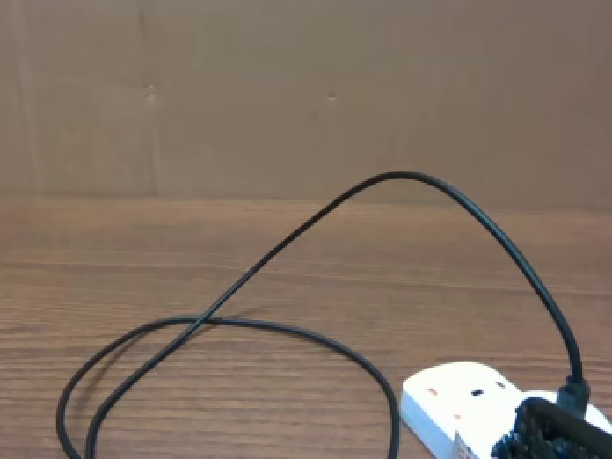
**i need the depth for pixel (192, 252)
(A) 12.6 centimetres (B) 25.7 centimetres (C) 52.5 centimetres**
(C)

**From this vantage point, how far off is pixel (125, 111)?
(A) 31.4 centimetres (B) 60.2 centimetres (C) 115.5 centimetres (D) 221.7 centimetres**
(B)

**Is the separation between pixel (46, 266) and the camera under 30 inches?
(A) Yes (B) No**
(A)

